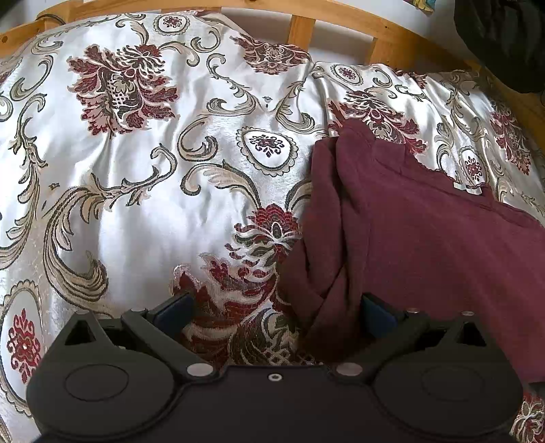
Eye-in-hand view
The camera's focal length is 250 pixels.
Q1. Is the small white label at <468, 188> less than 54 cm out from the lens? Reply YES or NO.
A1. YES.

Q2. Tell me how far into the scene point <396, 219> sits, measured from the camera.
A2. 19.5 cm.

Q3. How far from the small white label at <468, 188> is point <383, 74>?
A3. 28.2 cm.

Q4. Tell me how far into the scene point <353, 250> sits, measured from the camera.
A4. 16.3 cm.

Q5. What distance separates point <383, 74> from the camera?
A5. 39.7 cm.

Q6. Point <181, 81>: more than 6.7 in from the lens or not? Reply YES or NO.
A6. YES.

